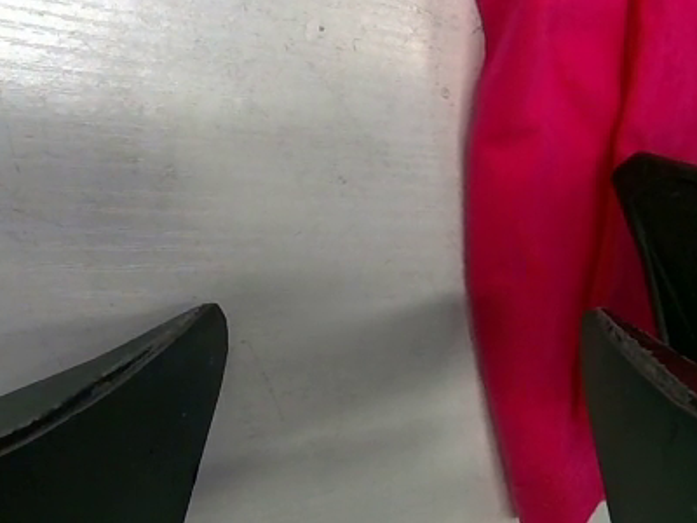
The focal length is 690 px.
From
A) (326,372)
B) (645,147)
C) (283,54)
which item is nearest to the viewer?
(283,54)

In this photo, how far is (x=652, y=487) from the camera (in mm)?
98

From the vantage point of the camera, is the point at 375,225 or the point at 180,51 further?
the point at 375,225

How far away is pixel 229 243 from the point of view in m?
0.16

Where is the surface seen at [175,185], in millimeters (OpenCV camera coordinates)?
(-36, -16, 149)

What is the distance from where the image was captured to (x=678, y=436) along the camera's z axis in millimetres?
87

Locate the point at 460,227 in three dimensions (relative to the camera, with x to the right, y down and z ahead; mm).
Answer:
(31, -9, 184)

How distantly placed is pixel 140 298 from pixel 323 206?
4.6 cm

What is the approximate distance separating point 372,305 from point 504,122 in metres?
0.06

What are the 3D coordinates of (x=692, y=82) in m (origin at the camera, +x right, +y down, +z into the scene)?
(0.110, -0.057, 0.206)

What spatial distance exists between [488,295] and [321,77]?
2.94 inches

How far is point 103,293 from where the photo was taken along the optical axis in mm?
147

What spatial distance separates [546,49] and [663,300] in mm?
73

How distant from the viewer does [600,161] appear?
197mm

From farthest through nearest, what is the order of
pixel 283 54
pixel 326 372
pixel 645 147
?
pixel 645 147, pixel 326 372, pixel 283 54

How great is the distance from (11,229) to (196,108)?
43 mm

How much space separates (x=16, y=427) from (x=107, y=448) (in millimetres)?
16

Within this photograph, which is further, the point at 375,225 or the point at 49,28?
the point at 375,225

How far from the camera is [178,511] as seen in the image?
12.8 cm

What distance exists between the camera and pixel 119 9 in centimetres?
13.8

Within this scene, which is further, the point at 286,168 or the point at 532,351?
the point at 532,351

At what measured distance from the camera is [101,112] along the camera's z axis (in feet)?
0.46

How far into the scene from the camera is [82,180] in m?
0.14
